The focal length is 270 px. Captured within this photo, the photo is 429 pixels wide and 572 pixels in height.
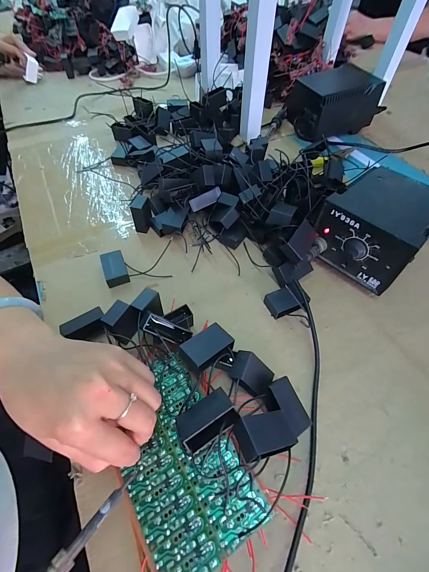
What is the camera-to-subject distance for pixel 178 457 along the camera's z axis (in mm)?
227

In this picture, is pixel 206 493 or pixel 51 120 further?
pixel 51 120

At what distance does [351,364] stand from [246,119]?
47.4cm

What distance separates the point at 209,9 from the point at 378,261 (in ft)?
2.31

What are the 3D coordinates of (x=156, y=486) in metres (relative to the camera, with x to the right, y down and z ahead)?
(-0.047, 0.162, 0.216)

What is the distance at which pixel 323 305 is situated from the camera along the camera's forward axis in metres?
0.34

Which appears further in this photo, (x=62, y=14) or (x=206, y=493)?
(x=62, y=14)

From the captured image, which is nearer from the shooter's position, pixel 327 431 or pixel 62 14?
pixel 327 431

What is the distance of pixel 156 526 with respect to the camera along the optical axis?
0.661 ft

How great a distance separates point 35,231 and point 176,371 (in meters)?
0.33

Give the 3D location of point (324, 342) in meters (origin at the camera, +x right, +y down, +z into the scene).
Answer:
(0.128, 0.066, 0.312)

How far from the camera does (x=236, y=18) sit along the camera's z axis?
76.2cm

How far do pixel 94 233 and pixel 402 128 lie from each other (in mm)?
752

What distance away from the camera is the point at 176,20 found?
2.578 ft

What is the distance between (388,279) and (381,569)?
0.864ft

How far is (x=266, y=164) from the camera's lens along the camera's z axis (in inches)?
14.56

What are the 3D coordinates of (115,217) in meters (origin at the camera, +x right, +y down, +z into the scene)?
(-0.161, -0.111, 0.438)

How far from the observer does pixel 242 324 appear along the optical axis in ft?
1.09

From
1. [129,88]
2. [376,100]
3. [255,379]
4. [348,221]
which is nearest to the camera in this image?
[255,379]

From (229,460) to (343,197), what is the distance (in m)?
0.31

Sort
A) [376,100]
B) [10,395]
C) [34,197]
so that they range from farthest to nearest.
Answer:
1. [376,100]
2. [34,197]
3. [10,395]

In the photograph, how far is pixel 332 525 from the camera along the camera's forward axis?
22.1 cm

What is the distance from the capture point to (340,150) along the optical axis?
0.54m
